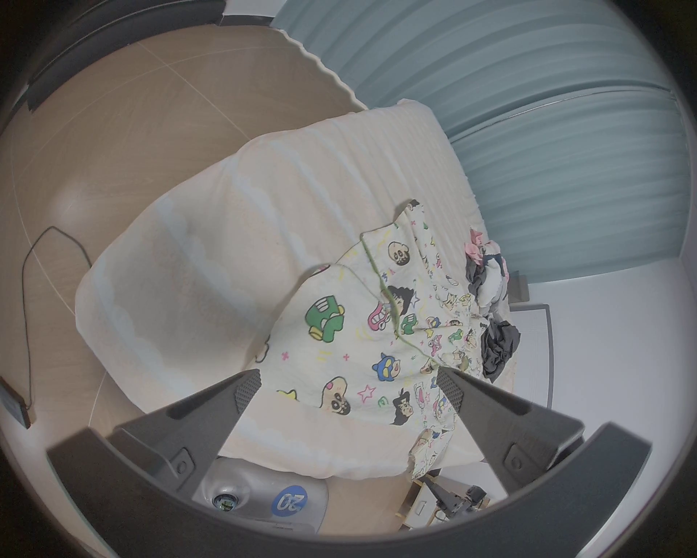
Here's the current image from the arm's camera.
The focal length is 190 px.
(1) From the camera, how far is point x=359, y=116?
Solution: 12.8 in
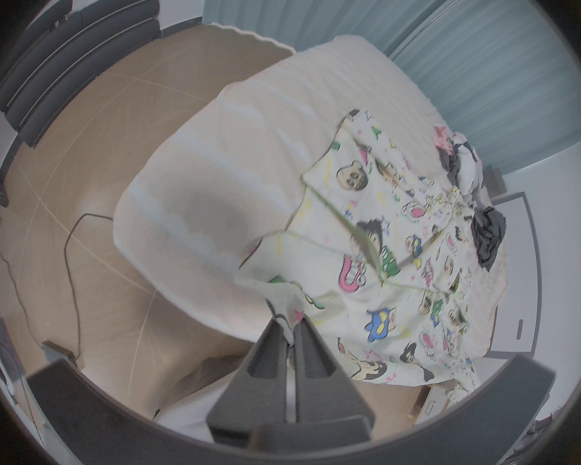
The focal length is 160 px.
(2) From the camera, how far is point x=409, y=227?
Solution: 9.3 in
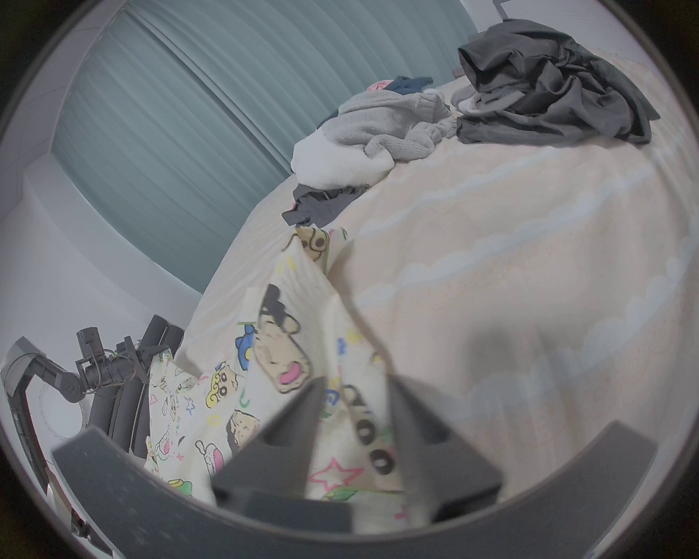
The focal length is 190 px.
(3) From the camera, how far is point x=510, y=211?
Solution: 4.0 in
